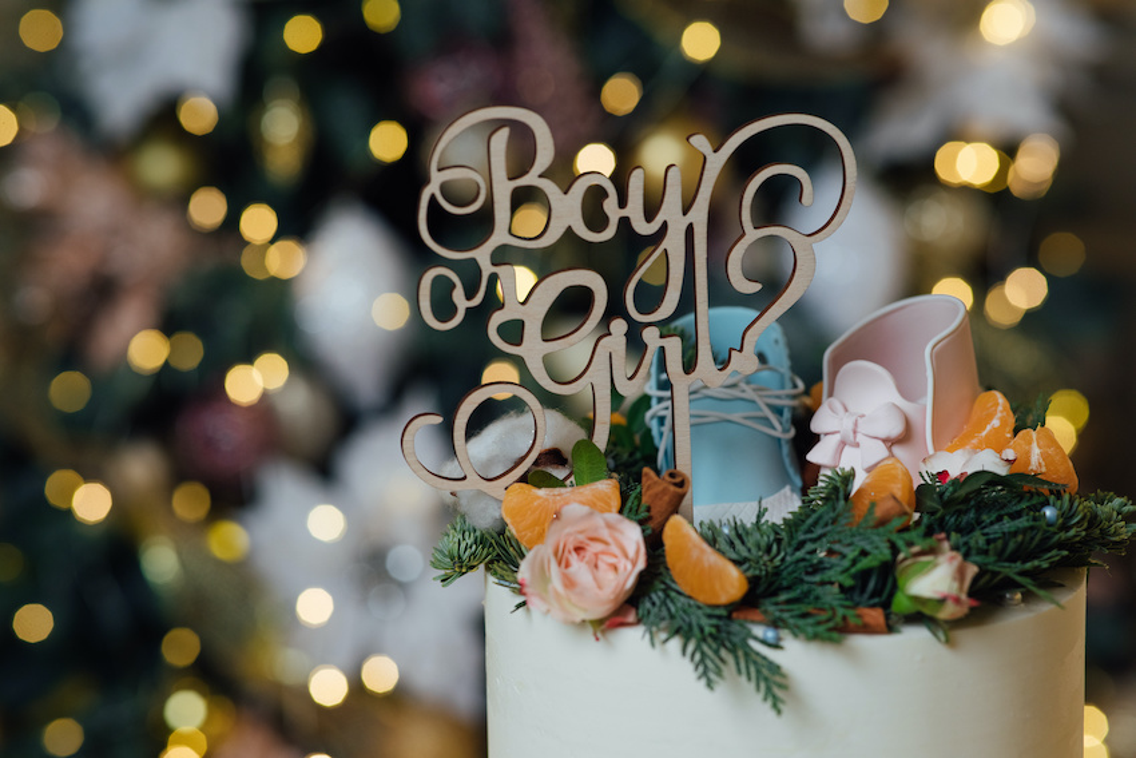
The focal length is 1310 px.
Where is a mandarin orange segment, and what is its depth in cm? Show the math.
Pixel: (549, 503)
Edges: (501, 516), (618, 489)
Size in pixels = sqrt((618 - 501)^2 + (516 - 489)^2) = 120 px
True size: about 3.5 cm
Distance = focal length * true size / size in pixels = 1310 * 3.5 / 120 = 38.2 cm
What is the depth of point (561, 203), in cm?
39.7
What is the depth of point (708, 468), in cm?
43.9
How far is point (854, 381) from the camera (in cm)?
43.8
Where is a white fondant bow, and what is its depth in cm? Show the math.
Pixel: (856, 432)
Edges: (809, 451), (906, 425)
Size in pixels = sqrt((906 - 809)^2 + (451 - 425)^2) = 100 px
True size: about 3.3 cm
Distance = focal length * true size / size in pixels = 1310 * 3.3 / 100 = 43.2 cm
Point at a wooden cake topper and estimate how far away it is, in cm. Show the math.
Pixel: (587, 280)
Edges: (402, 432), (852, 179)
Size in pixels = sqrt((852 - 402)^2 + (432 - 179)^2) = 516 px
True size: about 15.8 cm
Distance = focal length * true size / size in pixels = 1310 * 15.8 / 516 = 40.1 cm
